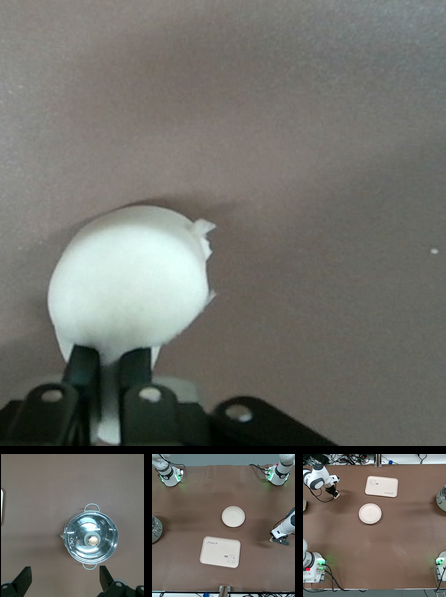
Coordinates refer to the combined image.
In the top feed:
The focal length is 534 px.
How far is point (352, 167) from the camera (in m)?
0.167
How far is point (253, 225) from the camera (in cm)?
16.9
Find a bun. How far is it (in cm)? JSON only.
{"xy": [125, 283], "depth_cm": 14.5}
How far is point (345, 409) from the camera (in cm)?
17.8
